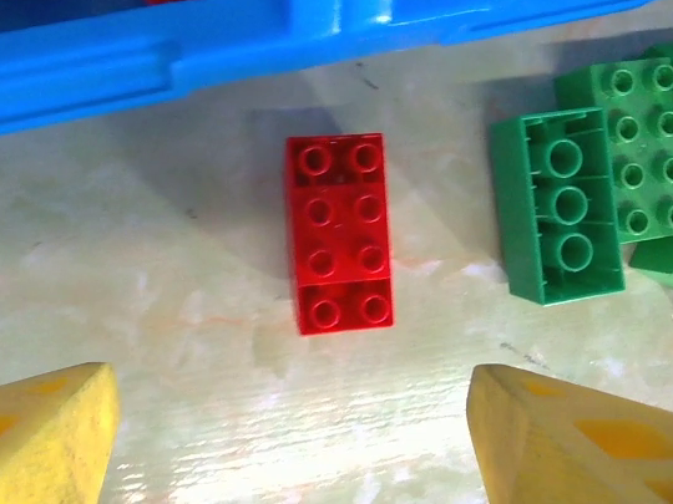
So if the arm pushes the gripper 7 centimetres forward, do the fingertips end up past the blue tray seen at 138,56 or not? True or false? True
Find the red brick seen at 339,233 in the image. Is the blue tray seen at 138,56 to the right or left of it? Left
Say the robot moves its gripper 10 centimetres forward in the direction it's pointing. Would the fingertips end up past where they'd be level with the red brick seen at 339,233? True or false? True
